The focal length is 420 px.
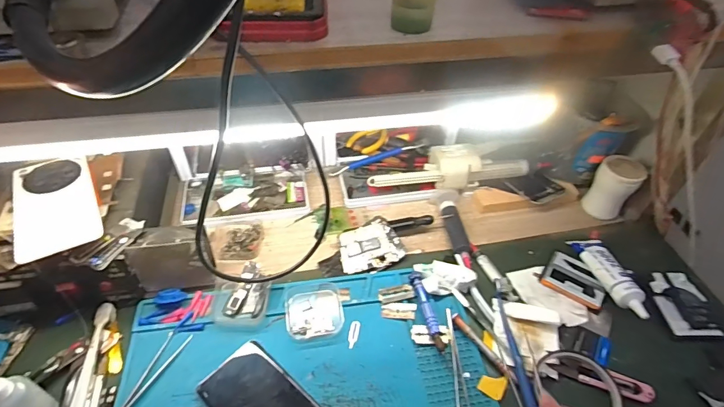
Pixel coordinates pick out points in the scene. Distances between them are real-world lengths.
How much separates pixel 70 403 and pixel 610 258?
0.627m

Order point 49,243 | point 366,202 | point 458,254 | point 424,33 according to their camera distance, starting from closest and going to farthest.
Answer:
point 424,33, point 49,243, point 458,254, point 366,202

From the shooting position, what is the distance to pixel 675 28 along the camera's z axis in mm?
360

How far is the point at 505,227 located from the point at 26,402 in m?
0.571

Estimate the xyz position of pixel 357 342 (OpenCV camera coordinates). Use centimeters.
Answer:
(-0.5, 15.6, 46.6)

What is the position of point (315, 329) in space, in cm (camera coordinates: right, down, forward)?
(-5.3, 14.3, 47.2)

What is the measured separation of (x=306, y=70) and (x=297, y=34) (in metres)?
0.030

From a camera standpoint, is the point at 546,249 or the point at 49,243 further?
the point at 546,249

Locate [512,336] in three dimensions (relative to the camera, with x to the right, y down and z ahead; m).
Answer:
(0.167, 0.148, 0.461)

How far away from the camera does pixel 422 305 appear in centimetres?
49.0

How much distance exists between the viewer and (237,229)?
564 millimetres

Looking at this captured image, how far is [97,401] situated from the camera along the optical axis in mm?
414

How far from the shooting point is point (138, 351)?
0.450m

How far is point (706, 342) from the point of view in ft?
1.587

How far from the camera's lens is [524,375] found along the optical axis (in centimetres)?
42.9

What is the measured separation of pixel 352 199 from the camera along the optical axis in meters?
0.621

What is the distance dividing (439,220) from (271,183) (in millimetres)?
268

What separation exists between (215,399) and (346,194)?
0.322 metres

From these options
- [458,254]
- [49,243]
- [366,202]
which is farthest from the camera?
[366,202]

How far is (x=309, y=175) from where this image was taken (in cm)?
65.1

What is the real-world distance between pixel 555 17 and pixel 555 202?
0.325 meters

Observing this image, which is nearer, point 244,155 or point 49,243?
point 49,243

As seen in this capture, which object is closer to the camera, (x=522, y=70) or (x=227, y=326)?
(x=522, y=70)
